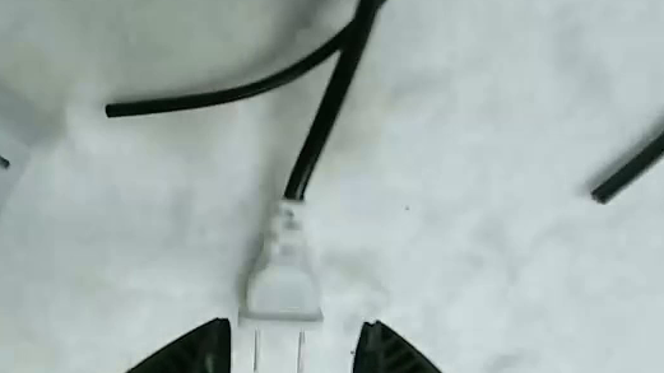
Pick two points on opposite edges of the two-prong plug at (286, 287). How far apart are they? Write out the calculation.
Real size ≈ 1.9 cm
Edges: (246, 287), (317, 287)
Apparent size = 317 - 246 = 71 px
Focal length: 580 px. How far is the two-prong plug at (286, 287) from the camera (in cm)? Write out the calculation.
Distance from the camera = focal length · real size / apparent size = 580 · 1.9 / 71 = 15.5 cm
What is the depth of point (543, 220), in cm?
15.8
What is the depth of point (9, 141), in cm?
14.5
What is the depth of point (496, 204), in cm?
15.6
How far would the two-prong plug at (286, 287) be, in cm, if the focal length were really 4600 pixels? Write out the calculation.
Distance from the camera = focal length · real size / apparent size = 4600 · 1.9 / 71 = 123.1 cm
